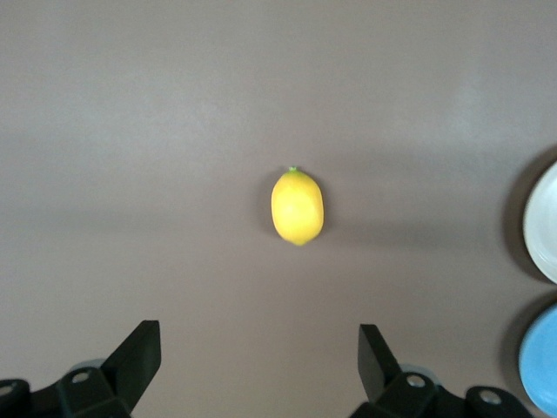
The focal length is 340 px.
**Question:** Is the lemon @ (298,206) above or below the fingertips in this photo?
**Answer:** above

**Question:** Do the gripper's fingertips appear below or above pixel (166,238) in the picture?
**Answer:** below

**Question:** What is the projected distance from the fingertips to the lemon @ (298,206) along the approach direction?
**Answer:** 8.8 in

